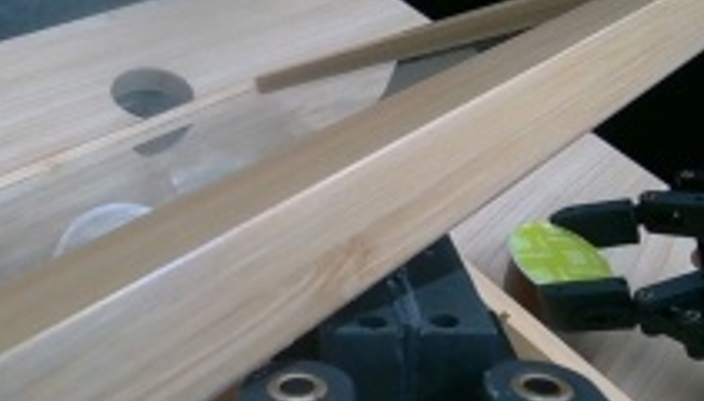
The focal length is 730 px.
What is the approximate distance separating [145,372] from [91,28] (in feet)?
1.484

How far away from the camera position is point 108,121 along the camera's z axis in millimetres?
414

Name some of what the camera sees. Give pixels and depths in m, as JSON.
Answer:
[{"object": "capsule", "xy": [555, 252], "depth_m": 0.356}, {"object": "lid", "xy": [265, 232], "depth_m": 0.074}]

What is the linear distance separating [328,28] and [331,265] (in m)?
0.484

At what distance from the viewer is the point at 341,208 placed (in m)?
0.081

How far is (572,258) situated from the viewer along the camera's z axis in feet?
1.169

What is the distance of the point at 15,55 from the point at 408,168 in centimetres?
41.5

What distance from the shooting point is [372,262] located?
8.4 centimetres

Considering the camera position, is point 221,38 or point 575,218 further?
point 221,38

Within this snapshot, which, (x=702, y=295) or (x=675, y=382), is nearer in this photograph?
(x=702, y=295)

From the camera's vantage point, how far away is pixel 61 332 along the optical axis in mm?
61

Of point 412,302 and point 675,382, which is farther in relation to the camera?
point 675,382

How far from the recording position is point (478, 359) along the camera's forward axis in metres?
0.081

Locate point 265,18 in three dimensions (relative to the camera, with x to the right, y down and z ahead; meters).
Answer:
(-0.064, -0.133, 0.532)

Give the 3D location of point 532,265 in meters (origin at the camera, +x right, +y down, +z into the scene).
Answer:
(0.083, 0.031, 0.343)

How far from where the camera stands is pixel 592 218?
369mm

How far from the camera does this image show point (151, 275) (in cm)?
6.7
